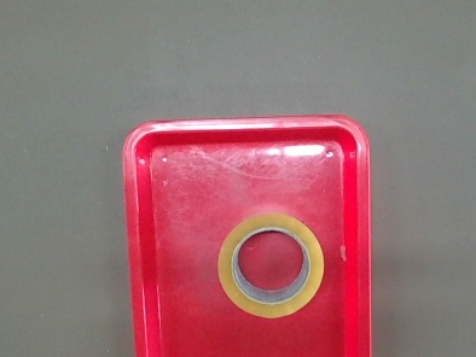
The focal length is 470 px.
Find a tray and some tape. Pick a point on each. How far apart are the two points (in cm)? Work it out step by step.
Tray: pixel (184, 352), depth ≈ 55.7 cm
Tape: pixel (270, 264), depth ≈ 54.7 cm
Gap across the image ≈ 14.7 cm
Depth gap = 55.7 − 54.7 = 1.0 cm
Distance = √(gap across the image² + depth gap²) = √(14.7² + 1.0²) = 14.7 cm
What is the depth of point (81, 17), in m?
0.517
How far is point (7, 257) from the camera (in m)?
0.546
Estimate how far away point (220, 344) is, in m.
0.556
